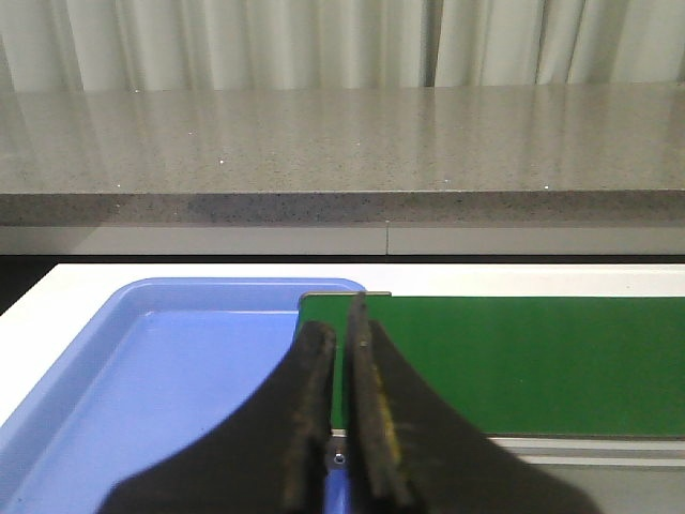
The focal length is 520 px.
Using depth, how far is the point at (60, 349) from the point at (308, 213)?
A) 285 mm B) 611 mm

A

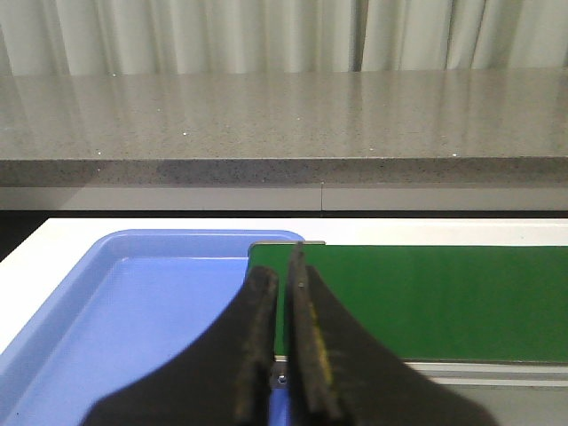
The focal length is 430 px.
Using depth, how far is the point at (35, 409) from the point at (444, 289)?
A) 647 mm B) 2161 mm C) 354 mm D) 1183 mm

C

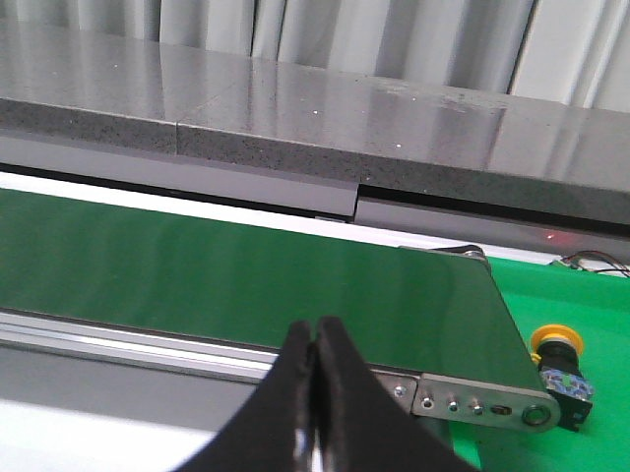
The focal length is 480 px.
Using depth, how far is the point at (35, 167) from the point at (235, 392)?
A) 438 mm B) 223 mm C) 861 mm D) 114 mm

A

